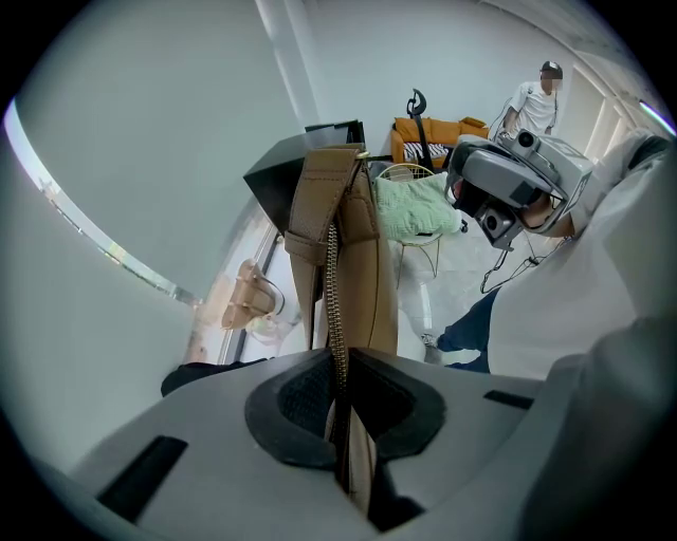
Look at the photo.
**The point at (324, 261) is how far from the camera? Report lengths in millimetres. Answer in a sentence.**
In this image, the depth of the point at (324, 261) is roughly 96 millimetres.

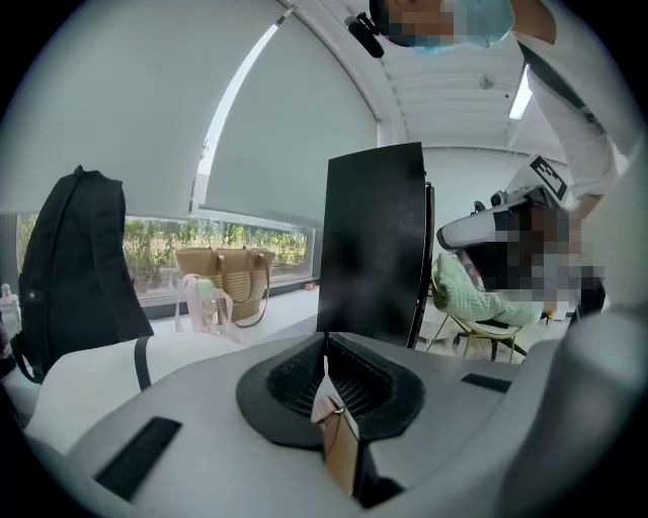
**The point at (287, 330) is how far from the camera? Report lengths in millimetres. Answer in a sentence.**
In this image, the depth of the point at (287, 330) is roughly 512 millimetres.

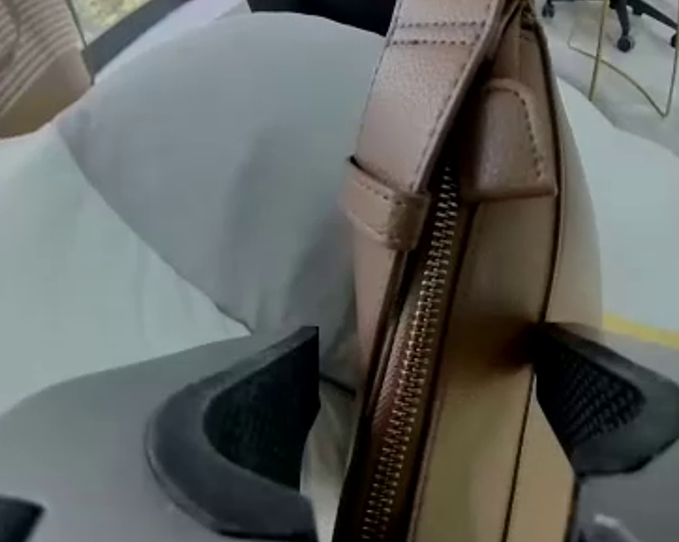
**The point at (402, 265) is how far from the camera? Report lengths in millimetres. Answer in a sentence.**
In this image, the depth of the point at (402, 265) is roughly 85 millimetres.

